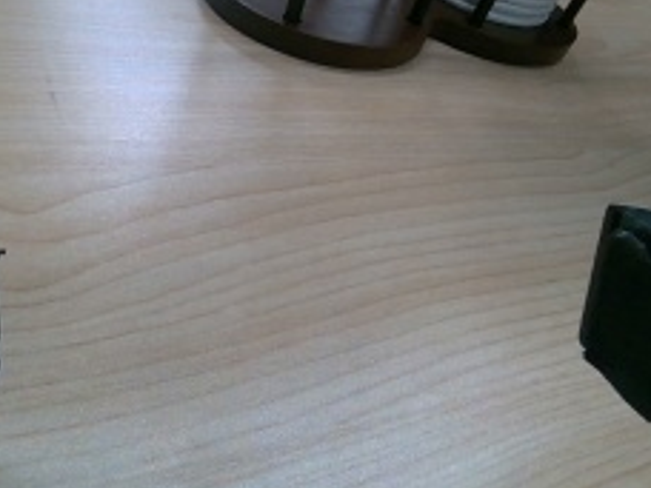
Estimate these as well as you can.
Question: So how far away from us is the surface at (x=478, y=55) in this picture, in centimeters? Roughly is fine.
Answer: 31 cm

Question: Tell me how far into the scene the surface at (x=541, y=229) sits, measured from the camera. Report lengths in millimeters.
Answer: 221 mm

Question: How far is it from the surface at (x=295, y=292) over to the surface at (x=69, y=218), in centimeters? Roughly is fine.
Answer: 6 cm

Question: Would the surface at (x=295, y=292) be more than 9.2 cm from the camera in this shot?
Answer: yes

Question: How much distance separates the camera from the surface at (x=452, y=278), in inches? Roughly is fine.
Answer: 7 in

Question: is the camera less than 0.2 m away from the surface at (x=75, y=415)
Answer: yes

